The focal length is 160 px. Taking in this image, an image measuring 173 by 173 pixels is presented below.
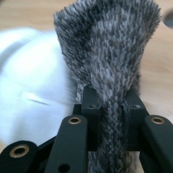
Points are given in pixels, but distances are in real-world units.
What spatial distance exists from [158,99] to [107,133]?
5.89 inches

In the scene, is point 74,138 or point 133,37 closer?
point 74,138

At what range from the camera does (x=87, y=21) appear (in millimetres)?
90

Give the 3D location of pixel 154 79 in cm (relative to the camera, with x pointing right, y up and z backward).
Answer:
(9.8, 1.1, -22.1)

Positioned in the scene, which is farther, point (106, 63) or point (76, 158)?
point (106, 63)

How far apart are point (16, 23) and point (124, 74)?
0.44 metres

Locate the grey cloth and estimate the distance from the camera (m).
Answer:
[109, 54], 0.087 m

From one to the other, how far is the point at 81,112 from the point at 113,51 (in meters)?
0.04

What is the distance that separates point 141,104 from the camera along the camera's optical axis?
80mm

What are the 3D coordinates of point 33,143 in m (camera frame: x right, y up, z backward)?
(-0.021, -0.023, -0.063)

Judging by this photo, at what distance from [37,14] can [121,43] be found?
1.317 ft

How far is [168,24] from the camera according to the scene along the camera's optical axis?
25.7cm

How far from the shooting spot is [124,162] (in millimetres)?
85

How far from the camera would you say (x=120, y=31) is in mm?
85

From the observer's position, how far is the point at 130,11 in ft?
0.28

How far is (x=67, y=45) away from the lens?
0.319 ft

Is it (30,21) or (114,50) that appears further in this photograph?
(30,21)

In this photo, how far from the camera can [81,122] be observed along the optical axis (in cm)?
7.1
